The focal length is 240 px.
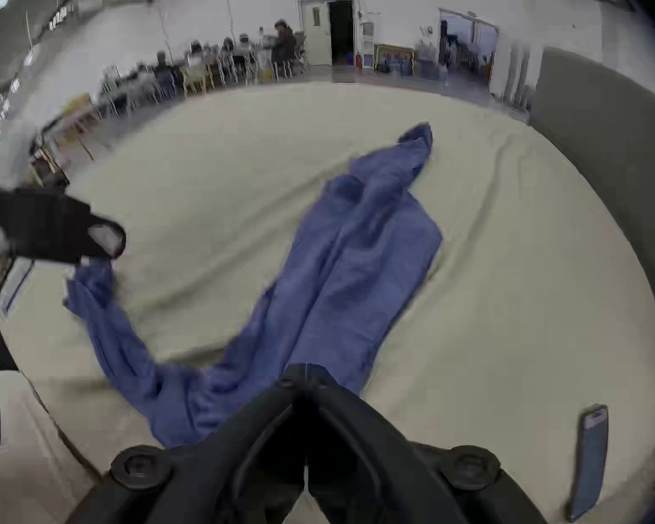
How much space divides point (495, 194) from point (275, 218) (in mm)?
402

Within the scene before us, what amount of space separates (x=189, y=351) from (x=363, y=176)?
0.33 meters

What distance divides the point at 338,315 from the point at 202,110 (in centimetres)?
106.0

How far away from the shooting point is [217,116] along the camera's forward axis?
2.257 feet

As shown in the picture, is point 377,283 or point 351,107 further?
point 351,107

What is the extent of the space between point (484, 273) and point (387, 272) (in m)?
0.14

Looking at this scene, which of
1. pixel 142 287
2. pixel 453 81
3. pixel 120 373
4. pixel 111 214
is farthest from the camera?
pixel 453 81

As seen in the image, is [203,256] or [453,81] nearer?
[203,256]

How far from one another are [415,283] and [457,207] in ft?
0.60

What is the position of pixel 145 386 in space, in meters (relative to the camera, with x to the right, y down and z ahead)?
(-0.172, 0.120, 0.164)

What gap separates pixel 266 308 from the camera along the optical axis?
230 mm

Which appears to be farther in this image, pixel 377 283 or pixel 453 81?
pixel 453 81

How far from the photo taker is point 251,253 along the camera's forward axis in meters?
0.28

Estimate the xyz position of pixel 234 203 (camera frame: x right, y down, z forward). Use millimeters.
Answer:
(-143, -92, 347)

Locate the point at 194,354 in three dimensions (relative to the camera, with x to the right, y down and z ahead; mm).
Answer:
(-128, 90, 197)

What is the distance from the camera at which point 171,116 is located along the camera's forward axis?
0.82 metres

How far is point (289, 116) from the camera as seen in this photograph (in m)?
0.61

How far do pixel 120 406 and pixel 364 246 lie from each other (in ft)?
1.09

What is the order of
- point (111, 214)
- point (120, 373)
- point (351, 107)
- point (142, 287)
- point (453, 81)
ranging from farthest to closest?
1. point (453, 81)
2. point (351, 107)
3. point (111, 214)
4. point (142, 287)
5. point (120, 373)

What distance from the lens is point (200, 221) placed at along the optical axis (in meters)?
0.32

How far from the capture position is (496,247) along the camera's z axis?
0.969ft

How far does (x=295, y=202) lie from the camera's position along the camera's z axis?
13.49 inches

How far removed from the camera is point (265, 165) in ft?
1.38
